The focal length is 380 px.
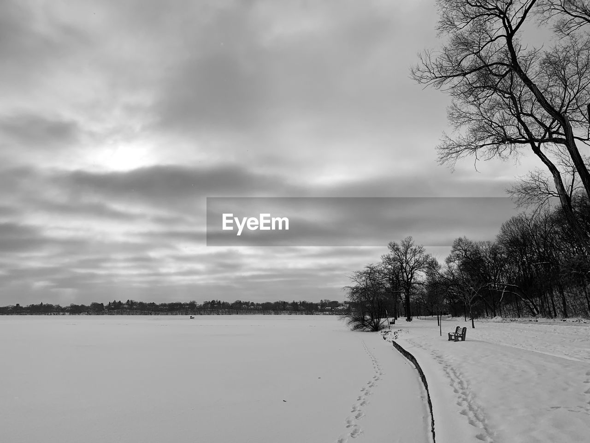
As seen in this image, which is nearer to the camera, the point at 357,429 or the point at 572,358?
the point at 357,429

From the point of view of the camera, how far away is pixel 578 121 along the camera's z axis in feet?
35.2

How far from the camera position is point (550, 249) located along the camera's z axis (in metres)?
42.8

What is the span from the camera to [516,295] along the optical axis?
4609cm

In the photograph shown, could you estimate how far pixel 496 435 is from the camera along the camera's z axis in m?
5.14

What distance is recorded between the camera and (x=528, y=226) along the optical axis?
47281 mm

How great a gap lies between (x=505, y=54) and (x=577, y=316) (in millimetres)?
34736

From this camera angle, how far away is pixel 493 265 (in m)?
54.8

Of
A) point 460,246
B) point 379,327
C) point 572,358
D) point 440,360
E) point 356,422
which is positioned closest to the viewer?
point 356,422

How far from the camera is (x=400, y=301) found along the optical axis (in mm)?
51938

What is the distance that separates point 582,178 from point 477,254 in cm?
5399

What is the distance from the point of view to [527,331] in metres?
21.8

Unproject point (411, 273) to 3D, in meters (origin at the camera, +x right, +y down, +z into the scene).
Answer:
(15.08, 6.72, 48.78)

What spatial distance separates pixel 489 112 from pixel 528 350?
797 centimetres

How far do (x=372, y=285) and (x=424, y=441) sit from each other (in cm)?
3387

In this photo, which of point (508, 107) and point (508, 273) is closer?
point (508, 107)

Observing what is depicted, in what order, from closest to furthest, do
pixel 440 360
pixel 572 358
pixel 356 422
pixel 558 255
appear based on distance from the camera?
pixel 356 422, pixel 572 358, pixel 440 360, pixel 558 255

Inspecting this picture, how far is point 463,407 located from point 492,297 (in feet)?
162

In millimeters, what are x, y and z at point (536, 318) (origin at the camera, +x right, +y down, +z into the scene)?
(21711, 8730, 33875)

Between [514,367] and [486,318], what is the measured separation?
43303 mm

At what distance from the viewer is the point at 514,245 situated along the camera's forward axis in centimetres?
4862

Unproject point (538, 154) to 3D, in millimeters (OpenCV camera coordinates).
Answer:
(7416, -2042, 11461)

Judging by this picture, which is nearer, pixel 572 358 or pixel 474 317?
pixel 572 358
